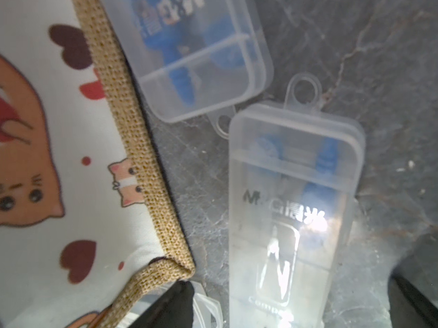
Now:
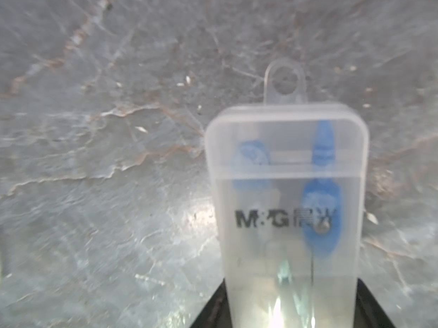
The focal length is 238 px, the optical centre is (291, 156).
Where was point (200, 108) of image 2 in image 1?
[423, 192]
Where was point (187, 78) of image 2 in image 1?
[410, 163]
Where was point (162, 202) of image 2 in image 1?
[366, 282]
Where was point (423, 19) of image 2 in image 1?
out of view
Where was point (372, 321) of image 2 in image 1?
on the gripper
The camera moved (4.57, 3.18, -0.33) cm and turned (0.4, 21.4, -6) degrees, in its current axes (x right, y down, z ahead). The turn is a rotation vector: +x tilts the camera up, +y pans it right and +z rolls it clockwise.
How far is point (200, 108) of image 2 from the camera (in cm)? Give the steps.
In image 1: (423, 192)
Lens distortion: small
Corrected for the turn = (423, 192) rotated by (-0.4, -21.4, 6) degrees = (319, 197)
Shift in x = 319 - 200 = 119 px
Pixels from centre = 319 - 291 = 28 px
Depth = (focal length · move right - pixels from centre · move ahead) / shift = (238 · 4.57 - 28 · (-0.33)) / 119 = (1087.66 - (-9.24)) / 119 = 1096.9 / 119 = 9.2 cm
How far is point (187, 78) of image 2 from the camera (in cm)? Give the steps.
In image 1: (410, 163)
Lens distortion: small, but non-square pixels can throw off triangulation
Depth ≈ 8.8 cm
